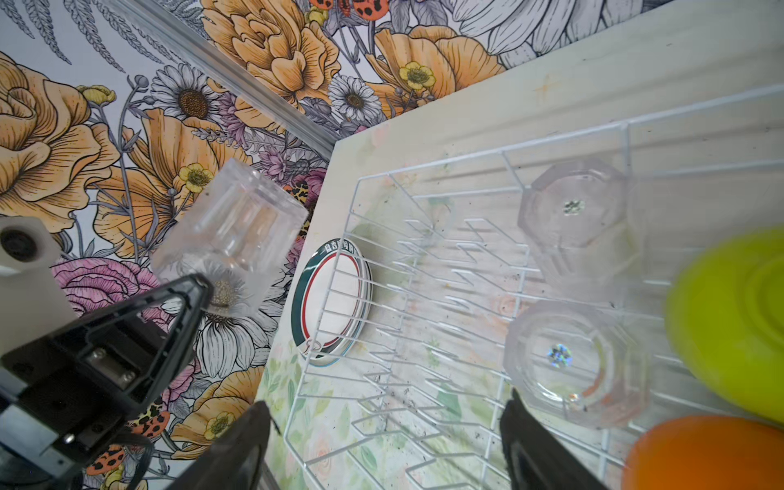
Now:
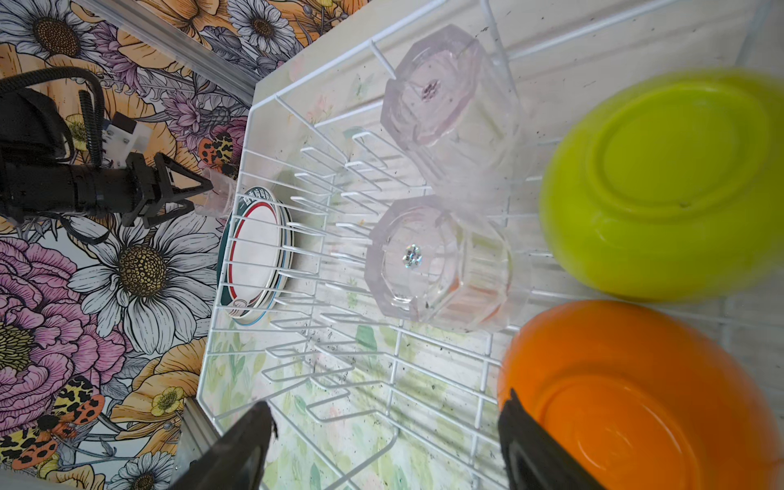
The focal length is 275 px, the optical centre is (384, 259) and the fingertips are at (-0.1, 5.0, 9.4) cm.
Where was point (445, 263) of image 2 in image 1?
[602, 372]
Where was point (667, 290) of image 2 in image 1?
out of view
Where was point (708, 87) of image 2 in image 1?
out of view
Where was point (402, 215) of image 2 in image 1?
[546, 315]
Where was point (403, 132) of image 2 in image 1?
[541, 236]
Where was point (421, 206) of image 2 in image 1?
[570, 313]
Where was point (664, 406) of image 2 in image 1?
out of view
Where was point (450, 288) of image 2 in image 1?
[608, 397]
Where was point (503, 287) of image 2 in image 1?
[642, 393]
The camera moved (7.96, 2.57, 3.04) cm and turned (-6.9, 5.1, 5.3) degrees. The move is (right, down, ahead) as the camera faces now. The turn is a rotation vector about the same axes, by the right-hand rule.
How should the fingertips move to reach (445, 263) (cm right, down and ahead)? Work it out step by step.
Match in image 1: (602, 372)
Lens distortion: small
With the camera's turn undone = (602, 372) rotated by (6.9, -5.1, -5.3) degrees = (565, 312)
Parallax in x = 565 - 445 = 120 px
Pixels from centre = 565 - 384 = 181 px
Depth = (focal length * move right - pixels from centre * move ahead) / parallax = (275 * 7.96 - 181 * 3.04) / 120 = (2189 - 550.24) / 120 = 1638.76 / 120 = 13.7 cm
Right of the camera = (x - centre x) * depth / focal length = (445 - 384) * 13.7 / 275 = 3.0 cm
Down from the camera = (y - centre y) * depth / focal length = (263 - 259) * 13.7 / 275 = 0.2 cm
From the fingertips = (right, down, depth) - fingertips = (3.0, 0.2, 13.7) - (-0.1, 5.0, 9.4) = (3.1, -4.8, 4.3) cm
Between the fingers? no
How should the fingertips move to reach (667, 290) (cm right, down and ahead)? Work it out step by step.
Match in image 1: out of view, so can't triangulate
Depth ≈ 13.0 cm
Right of the camera ≈ 13.5 cm
Down from the camera ≈ 1.3 cm
From the fingertips = (right, down, depth) - fingertips = (13.5, 1.3, 13.0) - (-0.1, 5.0, 9.4) = (13.6, -3.7, 3.6) cm
Between the fingers? no
